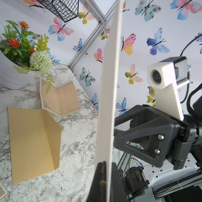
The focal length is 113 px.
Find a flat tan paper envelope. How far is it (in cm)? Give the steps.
Position in the image: (32, 140)
Opposite edges: (34, 109), (39, 175)
Apparent size = sqrt((39 - 34)^2 + (175 - 109)^2) = 66 px
Physical size: about 22.0 cm
Depth = focal length * physical size / apparent size = 113 * 22.0 / 66 = 37.7 cm
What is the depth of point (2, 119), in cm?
34.1
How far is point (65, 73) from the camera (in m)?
0.790
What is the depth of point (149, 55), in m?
0.695
